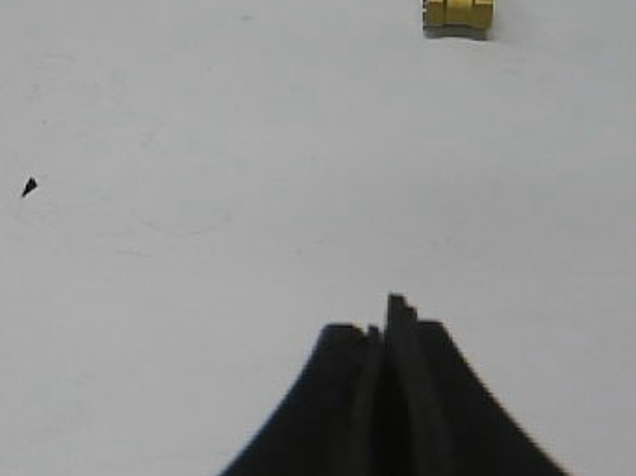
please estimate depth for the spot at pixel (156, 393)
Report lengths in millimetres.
Roughly 346 millimetres from the viewpoint.
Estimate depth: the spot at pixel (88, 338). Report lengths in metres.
0.359 metres, roughly.
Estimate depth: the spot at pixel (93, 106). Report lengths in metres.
I'd estimate 0.426 metres.
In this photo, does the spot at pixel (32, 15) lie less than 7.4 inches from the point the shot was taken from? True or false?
False
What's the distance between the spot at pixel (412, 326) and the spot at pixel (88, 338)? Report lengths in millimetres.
About 258 millimetres.
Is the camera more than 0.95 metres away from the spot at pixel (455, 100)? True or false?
False
